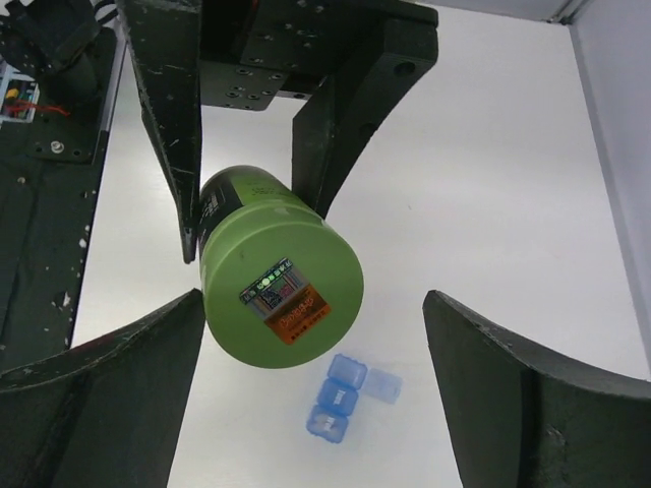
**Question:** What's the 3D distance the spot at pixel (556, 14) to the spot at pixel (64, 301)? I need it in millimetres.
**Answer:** approximately 902 mm

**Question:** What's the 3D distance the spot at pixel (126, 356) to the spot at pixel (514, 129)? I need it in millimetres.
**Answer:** approximately 643 mm

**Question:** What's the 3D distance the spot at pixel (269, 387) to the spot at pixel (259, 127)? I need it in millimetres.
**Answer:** approximately 326 mm

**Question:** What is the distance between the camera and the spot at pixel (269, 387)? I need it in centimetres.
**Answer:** approximately 43.3 cm

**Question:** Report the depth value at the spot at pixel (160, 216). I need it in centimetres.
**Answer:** approximately 46.7 cm

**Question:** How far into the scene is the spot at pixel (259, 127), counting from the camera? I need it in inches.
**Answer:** approximately 20.7 in

